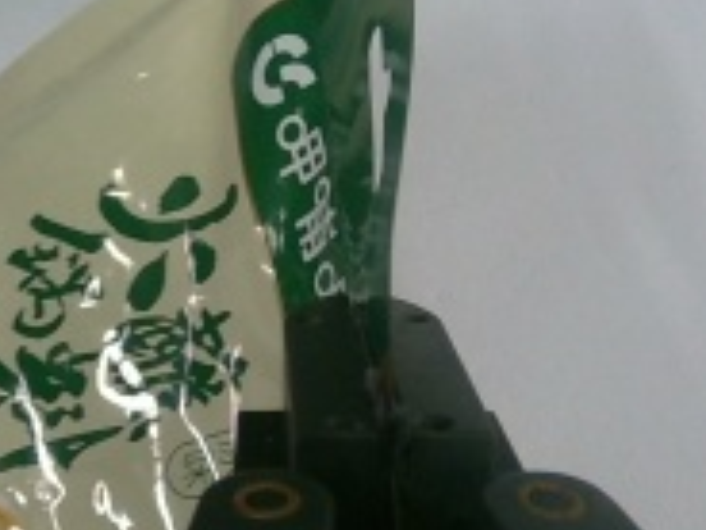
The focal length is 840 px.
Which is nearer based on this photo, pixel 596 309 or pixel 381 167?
pixel 381 167

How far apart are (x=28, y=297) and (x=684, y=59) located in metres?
0.151

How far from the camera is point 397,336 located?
11.2cm

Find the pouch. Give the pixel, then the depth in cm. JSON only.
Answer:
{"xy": [28, 378], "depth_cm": 17.0}

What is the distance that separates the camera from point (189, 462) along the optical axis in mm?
166

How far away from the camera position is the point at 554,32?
0.194m

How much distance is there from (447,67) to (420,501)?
0.131 metres

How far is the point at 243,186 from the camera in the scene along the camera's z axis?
180mm

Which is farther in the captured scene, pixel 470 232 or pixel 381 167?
pixel 470 232

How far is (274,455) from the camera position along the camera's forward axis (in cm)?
9.0

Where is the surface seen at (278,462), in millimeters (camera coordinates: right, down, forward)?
(-8, 21, 89)

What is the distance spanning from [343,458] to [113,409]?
0.100 m

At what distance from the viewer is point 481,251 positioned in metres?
0.179

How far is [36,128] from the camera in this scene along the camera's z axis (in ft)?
0.630

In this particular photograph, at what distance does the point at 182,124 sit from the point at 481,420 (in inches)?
4.85

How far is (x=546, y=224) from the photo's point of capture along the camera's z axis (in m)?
0.180

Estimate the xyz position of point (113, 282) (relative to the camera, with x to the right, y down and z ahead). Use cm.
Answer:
(-5.2, 0.4, 17.7)

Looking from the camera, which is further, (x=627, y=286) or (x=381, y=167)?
(x=627, y=286)
